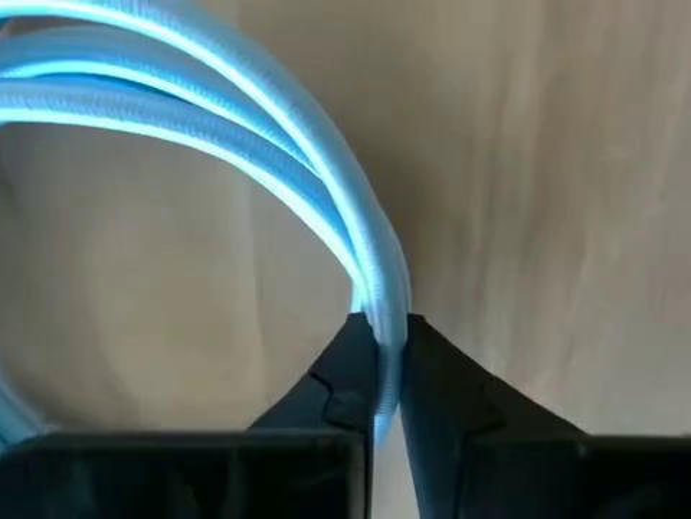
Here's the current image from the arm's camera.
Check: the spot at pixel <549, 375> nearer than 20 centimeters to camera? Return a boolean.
true
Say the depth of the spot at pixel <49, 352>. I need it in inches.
4.8 inches
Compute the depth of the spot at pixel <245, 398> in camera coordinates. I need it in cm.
12.6 centimeters
